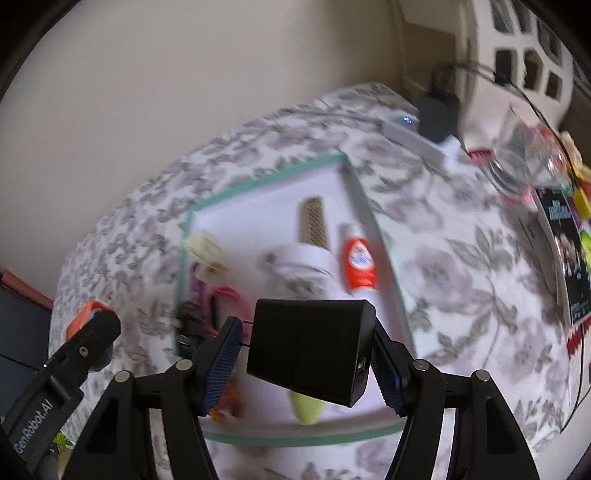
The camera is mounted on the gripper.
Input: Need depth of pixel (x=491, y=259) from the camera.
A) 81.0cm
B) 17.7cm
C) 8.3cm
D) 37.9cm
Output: B)
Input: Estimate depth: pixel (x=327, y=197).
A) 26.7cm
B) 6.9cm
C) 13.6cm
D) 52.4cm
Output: A)
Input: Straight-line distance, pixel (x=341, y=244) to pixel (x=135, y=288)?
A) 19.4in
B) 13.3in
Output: B)
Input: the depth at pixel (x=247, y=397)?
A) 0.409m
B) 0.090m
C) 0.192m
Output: C)
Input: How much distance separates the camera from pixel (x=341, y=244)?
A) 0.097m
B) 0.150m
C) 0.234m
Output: C)
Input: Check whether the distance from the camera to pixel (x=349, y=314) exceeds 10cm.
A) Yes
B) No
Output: B)
